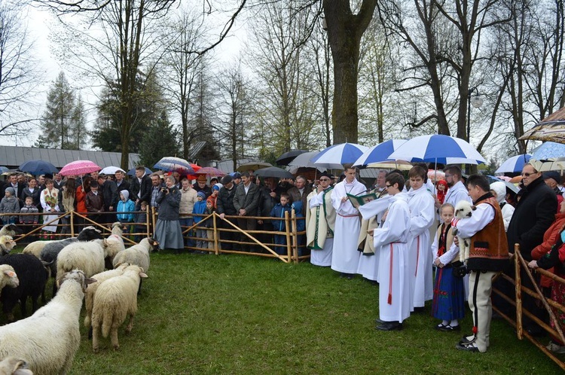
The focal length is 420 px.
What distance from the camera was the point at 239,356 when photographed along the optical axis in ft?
16.4

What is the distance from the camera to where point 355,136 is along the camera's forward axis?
11.1 meters

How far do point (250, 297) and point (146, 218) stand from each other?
18.0 ft

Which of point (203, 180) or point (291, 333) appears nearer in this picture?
point (291, 333)

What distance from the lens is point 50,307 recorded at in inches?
170

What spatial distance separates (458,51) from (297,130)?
10.2 meters

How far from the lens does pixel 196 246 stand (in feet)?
37.6

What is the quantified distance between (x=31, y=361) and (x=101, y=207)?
9.13 meters

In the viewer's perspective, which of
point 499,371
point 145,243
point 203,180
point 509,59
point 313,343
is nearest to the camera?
point 499,371

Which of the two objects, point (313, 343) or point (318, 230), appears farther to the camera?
point (318, 230)

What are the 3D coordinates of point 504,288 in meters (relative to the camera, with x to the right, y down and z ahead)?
(3.07, 1.40, 5.87)

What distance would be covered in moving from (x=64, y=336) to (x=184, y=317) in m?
2.47

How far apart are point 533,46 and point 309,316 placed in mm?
21220

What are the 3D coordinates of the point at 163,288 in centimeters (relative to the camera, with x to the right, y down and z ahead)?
(-222, 188, 791)

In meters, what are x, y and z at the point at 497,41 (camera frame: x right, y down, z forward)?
(10.56, -7.20, 20.81)

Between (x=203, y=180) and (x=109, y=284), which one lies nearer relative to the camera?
(x=109, y=284)

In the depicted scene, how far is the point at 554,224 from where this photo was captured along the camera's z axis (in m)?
4.86

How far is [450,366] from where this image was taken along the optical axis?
4.62 m

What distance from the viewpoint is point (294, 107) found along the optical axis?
2633 cm

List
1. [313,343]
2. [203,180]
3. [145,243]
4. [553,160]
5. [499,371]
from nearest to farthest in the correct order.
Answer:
[499,371], [313,343], [145,243], [553,160], [203,180]

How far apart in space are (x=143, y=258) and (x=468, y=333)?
5451 millimetres

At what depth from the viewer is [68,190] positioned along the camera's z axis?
40.0 feet

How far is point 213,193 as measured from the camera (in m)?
11.6
